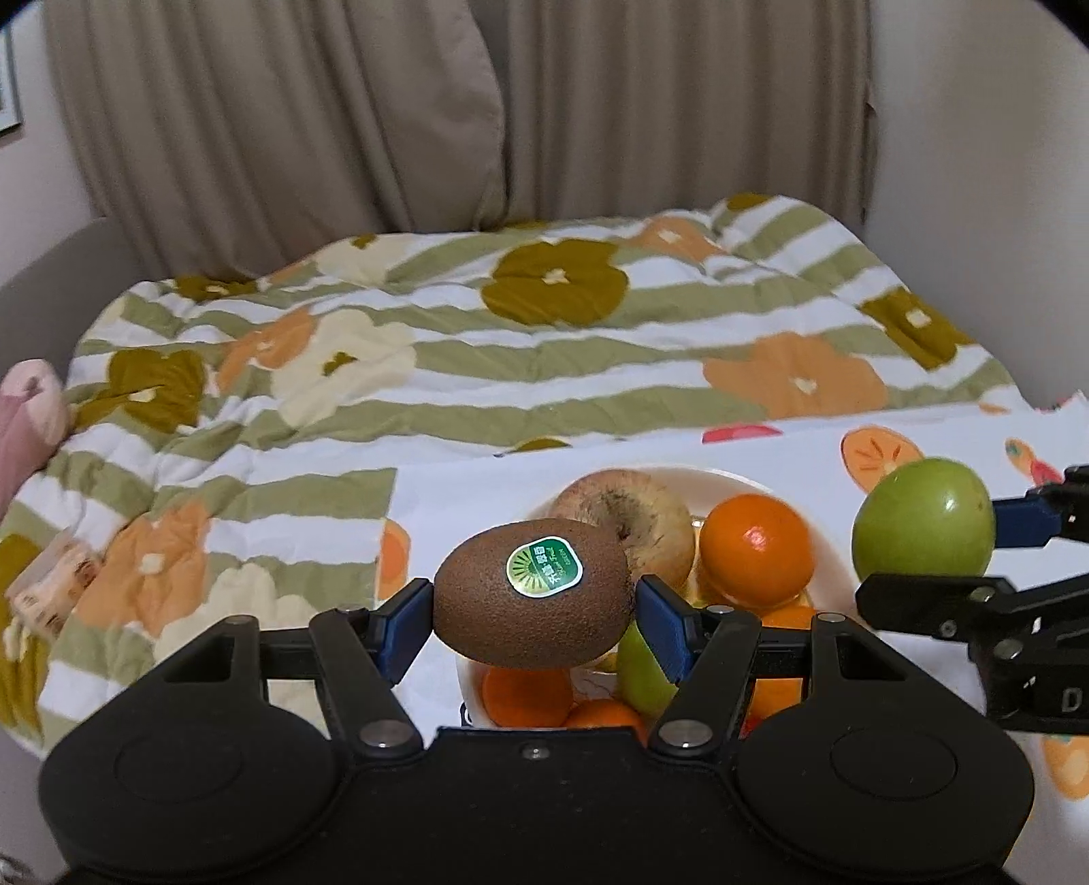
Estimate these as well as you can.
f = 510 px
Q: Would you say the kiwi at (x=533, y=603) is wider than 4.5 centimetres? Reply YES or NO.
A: YES
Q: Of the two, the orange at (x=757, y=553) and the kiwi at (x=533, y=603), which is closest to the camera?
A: kiwi
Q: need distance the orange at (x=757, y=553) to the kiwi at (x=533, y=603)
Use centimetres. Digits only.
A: 13.1
